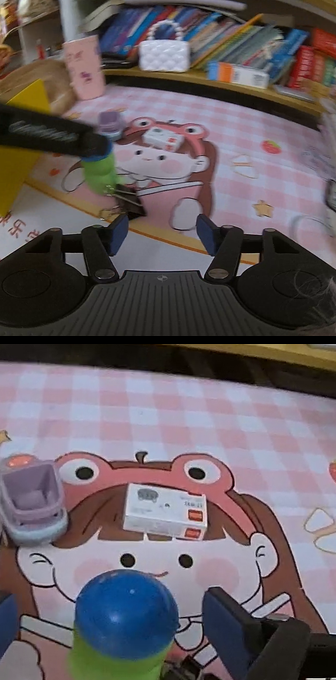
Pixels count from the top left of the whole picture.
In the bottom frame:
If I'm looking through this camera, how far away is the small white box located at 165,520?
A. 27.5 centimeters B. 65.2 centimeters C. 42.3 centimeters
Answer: A
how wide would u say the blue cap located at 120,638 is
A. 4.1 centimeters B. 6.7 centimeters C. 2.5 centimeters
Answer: A
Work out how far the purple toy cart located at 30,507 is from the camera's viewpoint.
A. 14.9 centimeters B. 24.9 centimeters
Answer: B
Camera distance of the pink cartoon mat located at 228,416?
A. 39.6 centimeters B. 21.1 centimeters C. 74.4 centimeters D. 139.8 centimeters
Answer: A
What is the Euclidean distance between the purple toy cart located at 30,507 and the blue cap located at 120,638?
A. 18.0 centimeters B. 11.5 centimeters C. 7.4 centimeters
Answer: B
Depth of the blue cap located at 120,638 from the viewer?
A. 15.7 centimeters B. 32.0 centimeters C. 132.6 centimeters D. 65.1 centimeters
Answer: A
